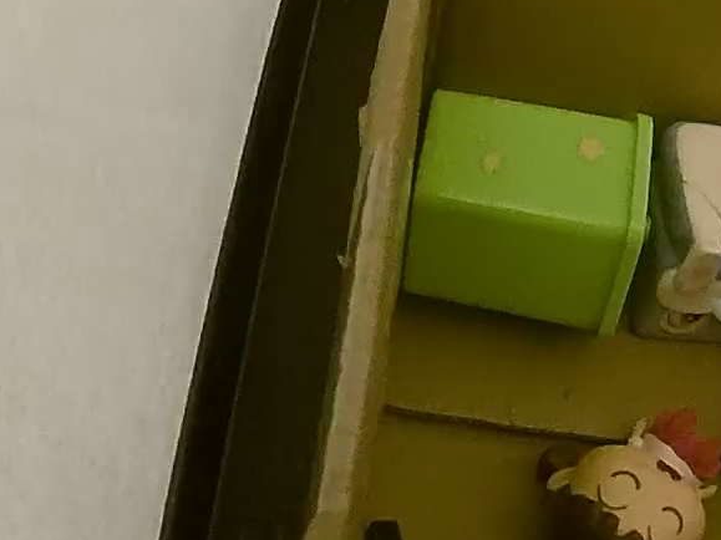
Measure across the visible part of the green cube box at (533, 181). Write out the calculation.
Real span ≈ 4.5 cm
Opposite edges: (515, 313), (544, 107)
Apparent span = √((544 - 515)² + (313 - 107)²) = 208 px
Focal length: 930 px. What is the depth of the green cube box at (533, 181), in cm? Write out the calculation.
Depth = focal length × real span / apparent span = 930 × 4.5 / 208 = 20.1 cm
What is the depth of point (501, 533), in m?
0.203
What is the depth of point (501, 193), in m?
0.185
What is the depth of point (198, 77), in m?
0.281
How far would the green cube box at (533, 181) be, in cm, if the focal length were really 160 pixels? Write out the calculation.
Depth = focal length × real span / apparent span = 160 × 4.5 / 208 = 3.5 cm
